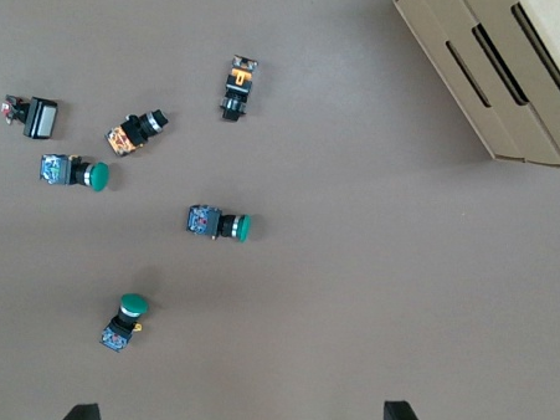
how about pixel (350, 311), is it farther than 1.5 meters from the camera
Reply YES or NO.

NO.

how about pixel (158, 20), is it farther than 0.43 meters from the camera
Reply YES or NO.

YES.

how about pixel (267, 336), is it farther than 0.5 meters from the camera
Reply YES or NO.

YES.

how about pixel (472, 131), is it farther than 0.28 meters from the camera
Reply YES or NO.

YES.

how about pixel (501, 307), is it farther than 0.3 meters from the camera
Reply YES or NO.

YES.

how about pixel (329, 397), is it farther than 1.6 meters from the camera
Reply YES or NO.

NO.

